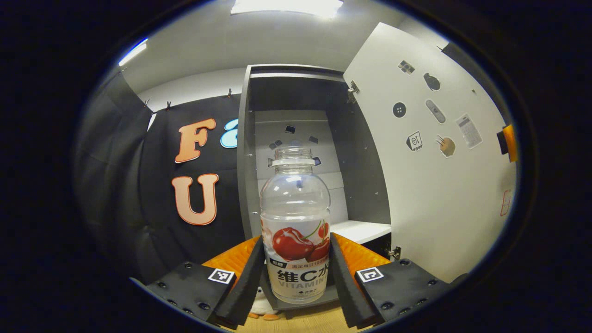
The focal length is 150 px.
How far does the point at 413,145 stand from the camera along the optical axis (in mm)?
236

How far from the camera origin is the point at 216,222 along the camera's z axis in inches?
24.87

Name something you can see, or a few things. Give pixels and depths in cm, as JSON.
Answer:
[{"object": "bottle", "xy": [296, 231], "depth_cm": 9.9}, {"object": "cabinet", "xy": [296, 106], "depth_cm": 65.6}]

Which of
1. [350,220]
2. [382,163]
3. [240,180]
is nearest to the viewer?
[240,180]

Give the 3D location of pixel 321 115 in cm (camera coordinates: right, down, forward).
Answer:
(13.9, -31.1, 71.5)

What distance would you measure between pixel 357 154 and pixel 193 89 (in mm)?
1454

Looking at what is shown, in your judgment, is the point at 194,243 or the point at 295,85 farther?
the point at 194,243

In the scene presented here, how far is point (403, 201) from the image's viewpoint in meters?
0.271

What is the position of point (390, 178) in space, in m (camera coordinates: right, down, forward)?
(0.246, 0.031, 0.321)

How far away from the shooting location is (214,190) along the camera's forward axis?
0.681 m

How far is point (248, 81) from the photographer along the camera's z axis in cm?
36.9

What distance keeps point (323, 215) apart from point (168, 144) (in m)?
1.098

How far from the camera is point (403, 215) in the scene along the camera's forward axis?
0.872 feet

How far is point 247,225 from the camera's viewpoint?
252 mm

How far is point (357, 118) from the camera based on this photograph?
445mm

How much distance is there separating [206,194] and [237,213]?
0.205 m

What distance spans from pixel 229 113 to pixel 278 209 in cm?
98.9

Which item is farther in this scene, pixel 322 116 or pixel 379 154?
pixel 322 116
